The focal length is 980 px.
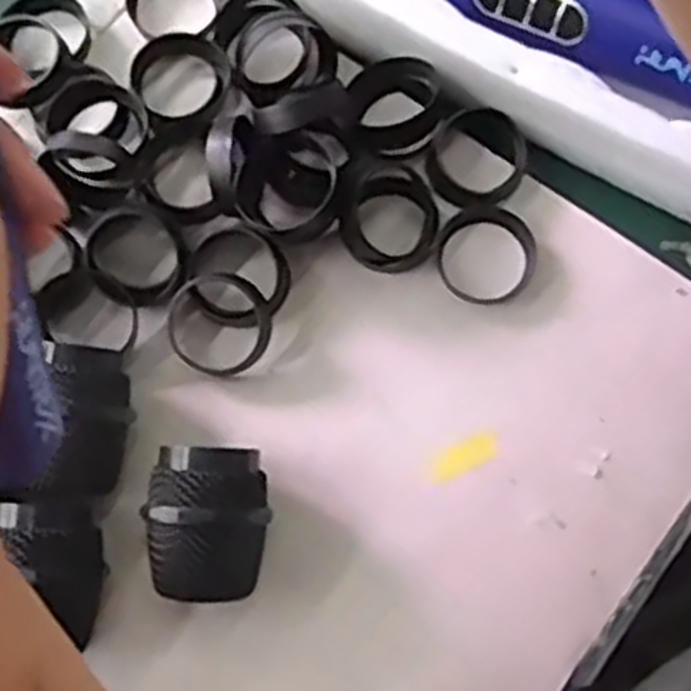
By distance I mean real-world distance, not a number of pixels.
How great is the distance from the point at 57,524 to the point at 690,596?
0.367 metres

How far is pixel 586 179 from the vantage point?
452 mm

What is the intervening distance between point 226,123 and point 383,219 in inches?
3.27

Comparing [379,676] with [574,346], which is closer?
[379,676]

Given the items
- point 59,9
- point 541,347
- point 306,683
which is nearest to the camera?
point 306,683

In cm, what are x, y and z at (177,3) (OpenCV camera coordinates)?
(-8.1, -16.5, 48.9)

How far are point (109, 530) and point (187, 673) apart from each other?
0.215ft

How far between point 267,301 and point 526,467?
0.131 meters

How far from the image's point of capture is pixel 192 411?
1.379 feet

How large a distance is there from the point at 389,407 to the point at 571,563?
10.0 cm

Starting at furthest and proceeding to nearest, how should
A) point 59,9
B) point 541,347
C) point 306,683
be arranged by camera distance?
point 59,9
point 541,347
point 306,683

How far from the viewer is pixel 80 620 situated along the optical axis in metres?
0.372

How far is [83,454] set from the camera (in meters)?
0.382

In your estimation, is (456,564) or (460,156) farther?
(460,156)

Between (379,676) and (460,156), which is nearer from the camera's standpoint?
(379,676)

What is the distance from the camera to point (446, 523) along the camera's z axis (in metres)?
0.404

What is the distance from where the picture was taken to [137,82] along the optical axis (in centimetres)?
45.1

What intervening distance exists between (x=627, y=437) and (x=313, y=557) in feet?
0.467

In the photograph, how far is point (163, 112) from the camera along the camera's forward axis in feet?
1.530

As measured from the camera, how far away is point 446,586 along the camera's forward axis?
0.396 meters

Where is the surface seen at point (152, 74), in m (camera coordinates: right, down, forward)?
(-0.090, -0.126, 0.471)

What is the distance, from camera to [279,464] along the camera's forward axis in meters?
0.411

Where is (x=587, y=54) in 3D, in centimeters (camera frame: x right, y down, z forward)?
(10.5, -12.5, 42.9)
